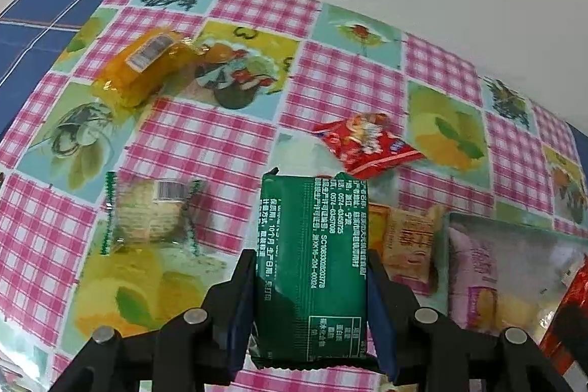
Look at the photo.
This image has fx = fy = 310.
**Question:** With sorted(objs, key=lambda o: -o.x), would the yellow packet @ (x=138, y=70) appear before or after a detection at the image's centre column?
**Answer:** After

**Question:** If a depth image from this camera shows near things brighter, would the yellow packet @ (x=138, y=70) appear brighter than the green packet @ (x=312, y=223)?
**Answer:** No

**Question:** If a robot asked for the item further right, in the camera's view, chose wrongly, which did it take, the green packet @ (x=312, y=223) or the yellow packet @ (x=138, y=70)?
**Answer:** The yellow packet

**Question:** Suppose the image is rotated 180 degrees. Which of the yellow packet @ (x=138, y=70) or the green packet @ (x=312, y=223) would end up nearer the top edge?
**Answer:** The green packet

